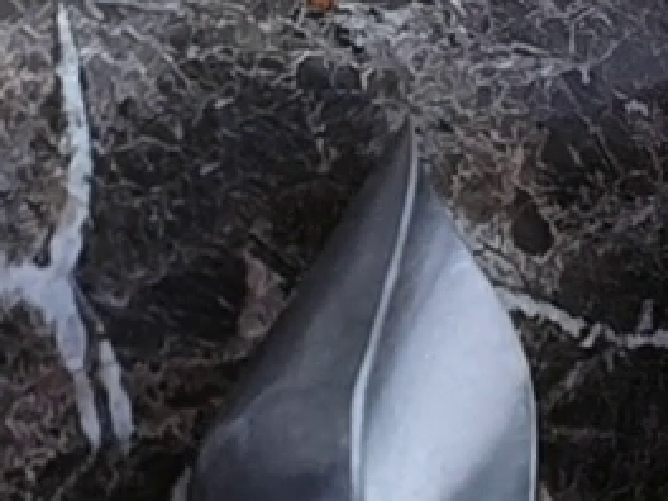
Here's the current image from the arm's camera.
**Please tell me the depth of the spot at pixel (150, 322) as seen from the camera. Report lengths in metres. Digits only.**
0.138

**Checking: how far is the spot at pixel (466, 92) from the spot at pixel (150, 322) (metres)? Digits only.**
0.102

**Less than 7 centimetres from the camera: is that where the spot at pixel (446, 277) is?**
No

